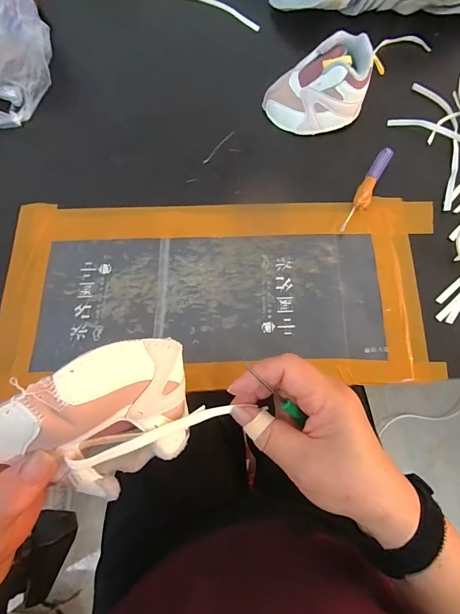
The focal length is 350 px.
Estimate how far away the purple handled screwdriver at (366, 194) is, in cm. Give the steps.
Edges: (384, 147), (343, 231)
Actual size parallel to the image plane ≈ 10.6 cm
Size in pixels = sqrt((384 - 343)^2 + (231 - 147)^2) = 93 px
Depth = focal length * actual size / size in pixels = 350 * 10.6 / 93 = 39.9 cm
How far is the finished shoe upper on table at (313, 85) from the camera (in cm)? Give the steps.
Edges: (272, 123), (370, 40)
Actual size parallel to the image plane ≈ 15.3 cm
Size in pixels = sqrt((370 - 272)^2 + (123 - 40)^2) = 128 px
Depth = focal length * actual size / size in pixels = 350 * 15.3 / 128 = 41.8 cm
